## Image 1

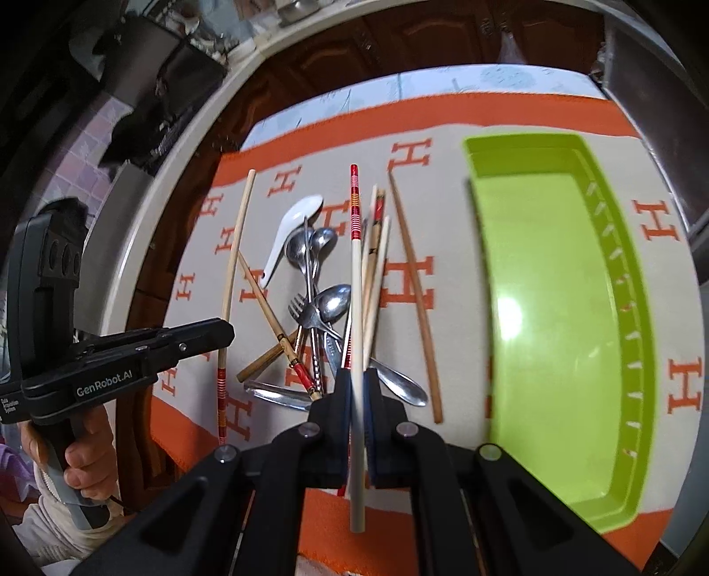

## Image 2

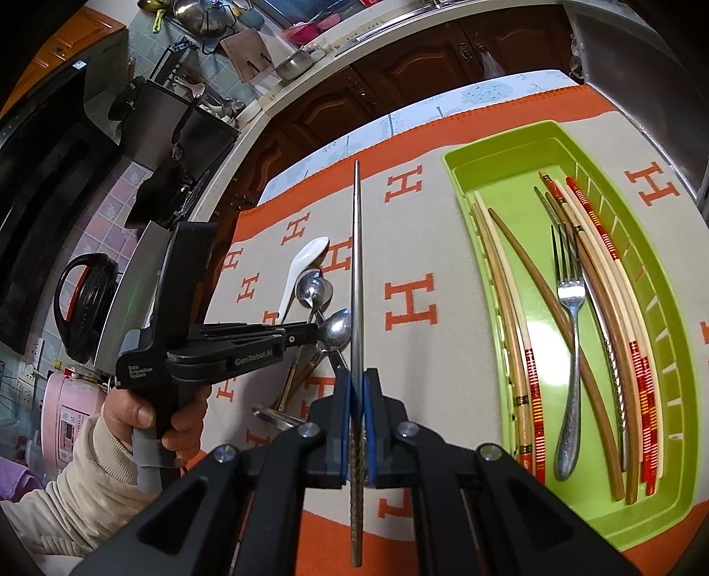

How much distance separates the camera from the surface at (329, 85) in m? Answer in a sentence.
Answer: Its depth is about 0.657 metres.
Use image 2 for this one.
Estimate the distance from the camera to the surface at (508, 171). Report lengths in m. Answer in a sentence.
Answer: The camera is 0.200 metres from the surface at (508, 171).
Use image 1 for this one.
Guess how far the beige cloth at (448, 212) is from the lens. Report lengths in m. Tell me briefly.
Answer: Maybe 0.221 metres.
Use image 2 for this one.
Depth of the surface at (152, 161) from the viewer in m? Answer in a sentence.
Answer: It's roughly 0.785 metres from the lens.
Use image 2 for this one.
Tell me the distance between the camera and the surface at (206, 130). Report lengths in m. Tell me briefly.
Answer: 0.704 metres.
